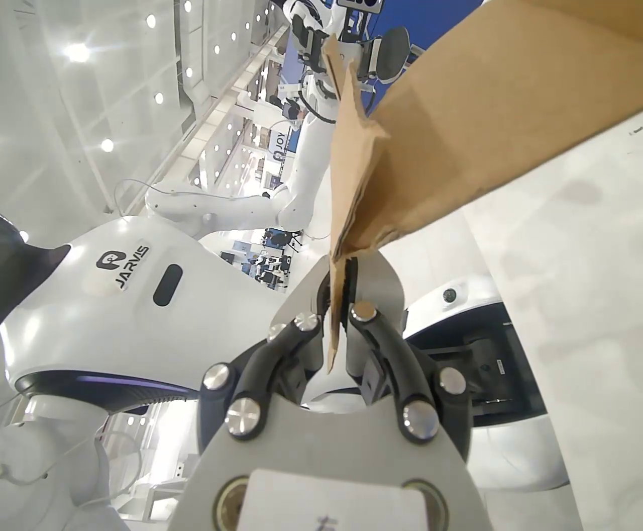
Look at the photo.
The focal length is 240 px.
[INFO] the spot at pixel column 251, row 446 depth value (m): 0.055
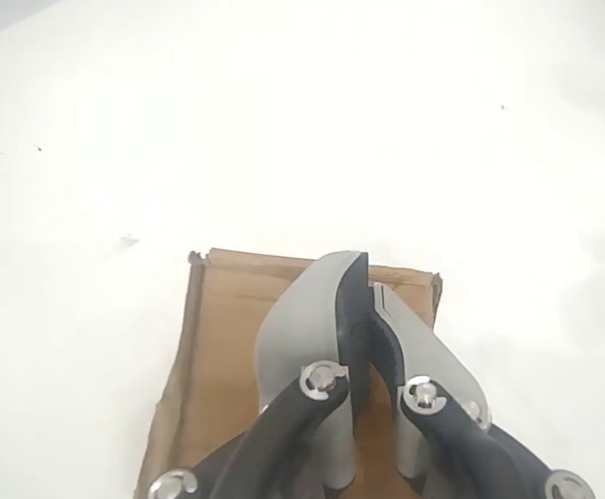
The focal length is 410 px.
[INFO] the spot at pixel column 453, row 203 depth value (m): 0.244
